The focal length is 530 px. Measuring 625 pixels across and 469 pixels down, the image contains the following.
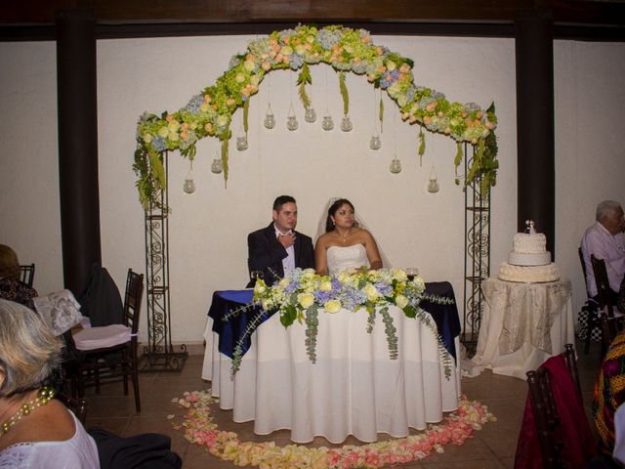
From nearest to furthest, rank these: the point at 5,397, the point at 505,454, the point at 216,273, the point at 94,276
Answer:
1. the point at 5,397
2. the point at 505,454
3. the point at 94,276
4. the point at 216,273

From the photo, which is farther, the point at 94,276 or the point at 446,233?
the point at 446,233

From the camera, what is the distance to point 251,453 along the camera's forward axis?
140 inches

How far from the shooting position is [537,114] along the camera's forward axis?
229 inches

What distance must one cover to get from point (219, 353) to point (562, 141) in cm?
506

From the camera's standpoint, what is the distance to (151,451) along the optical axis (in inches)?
66.3

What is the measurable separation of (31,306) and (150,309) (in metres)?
2.60

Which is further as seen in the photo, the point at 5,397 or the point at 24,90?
the point at 24,90

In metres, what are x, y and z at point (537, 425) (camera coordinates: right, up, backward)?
(0.74, -0.63, -1.74)

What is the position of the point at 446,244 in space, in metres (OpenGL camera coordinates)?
(1.67, -0.13, -6.58)

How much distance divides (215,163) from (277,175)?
108 cm

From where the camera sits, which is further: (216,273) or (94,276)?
(216,273)

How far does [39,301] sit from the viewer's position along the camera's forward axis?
13.3 feet

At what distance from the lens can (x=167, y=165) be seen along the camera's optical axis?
6176 millimetres

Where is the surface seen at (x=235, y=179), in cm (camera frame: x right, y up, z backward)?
(-92, 67, -638)

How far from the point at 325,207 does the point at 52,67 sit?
3.69m

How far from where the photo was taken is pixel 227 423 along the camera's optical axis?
414 cm

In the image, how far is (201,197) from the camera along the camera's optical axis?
6.38m

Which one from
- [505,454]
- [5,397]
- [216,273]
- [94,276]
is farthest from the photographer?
[216,273]

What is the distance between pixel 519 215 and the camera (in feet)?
19.9

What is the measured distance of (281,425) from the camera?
3869 millimetres

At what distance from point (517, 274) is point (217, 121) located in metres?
3.27

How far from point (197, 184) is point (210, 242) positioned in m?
0.72
